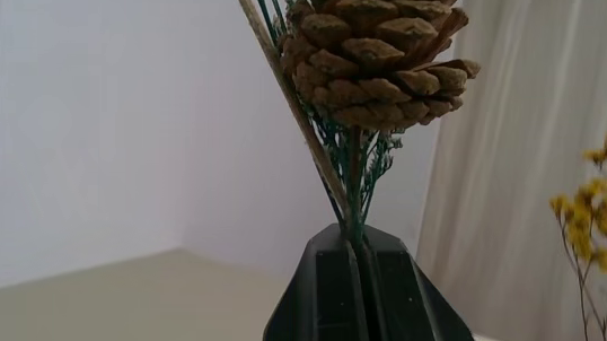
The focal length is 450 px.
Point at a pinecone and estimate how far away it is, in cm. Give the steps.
Location: (374, 18)
Edge pixels: (291, 31), (456, 31)
Size in pixels = 456 - 291 = 165 px
Actual size ~ 3.4 cm
Distance from the camera = focal length * actual size / size in pixels = 450 * 3.4 / 165 = 9.3 cm
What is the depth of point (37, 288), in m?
0.562
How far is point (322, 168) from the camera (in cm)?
10.1
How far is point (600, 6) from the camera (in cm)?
127.5
